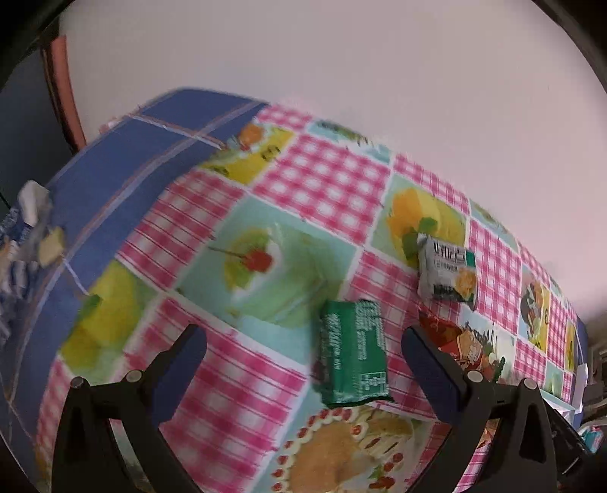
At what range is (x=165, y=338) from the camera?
142 mm

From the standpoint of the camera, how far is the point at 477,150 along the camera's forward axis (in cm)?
21.7

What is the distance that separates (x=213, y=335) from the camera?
0.151m

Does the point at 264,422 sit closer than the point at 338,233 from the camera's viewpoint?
Yes

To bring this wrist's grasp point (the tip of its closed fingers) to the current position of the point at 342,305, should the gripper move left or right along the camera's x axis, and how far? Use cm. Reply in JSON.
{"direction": "right", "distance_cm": 2.7}

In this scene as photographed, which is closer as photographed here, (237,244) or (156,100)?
(237,244)

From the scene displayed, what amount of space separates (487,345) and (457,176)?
225 millimetres

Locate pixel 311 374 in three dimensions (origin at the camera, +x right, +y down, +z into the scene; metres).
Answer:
(0.007, 0.080, 0.151)

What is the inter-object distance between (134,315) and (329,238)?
0.178 m

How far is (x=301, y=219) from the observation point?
0.692 ft

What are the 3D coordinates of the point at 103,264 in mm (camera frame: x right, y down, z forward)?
(-182, 4, 155)

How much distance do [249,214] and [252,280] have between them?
64mm

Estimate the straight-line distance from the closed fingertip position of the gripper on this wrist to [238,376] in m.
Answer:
0.064

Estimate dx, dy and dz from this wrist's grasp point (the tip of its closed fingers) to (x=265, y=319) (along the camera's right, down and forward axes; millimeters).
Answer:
(-26, 8, 34)

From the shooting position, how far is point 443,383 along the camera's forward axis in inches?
2.56

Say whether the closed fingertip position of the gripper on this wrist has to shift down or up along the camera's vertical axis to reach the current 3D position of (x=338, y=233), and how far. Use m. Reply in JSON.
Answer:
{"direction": "up", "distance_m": 0.059}

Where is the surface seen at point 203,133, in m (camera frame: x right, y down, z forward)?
(-0.130, -0.168, 0.256)

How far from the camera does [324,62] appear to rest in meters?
0.228

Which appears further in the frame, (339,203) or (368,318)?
(339,203)

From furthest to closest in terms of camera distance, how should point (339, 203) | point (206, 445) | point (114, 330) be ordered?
point (339, 203)
point (114, 330)
point (206, 445)

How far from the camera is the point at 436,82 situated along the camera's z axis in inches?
7.24

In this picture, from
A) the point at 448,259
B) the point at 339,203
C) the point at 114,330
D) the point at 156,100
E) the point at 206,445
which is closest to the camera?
the point at 206,445

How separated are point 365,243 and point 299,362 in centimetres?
12.1

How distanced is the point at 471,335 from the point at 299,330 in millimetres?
129

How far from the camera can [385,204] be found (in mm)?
236

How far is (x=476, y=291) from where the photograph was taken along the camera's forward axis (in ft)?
0.583

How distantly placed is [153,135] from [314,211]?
0.261 meters
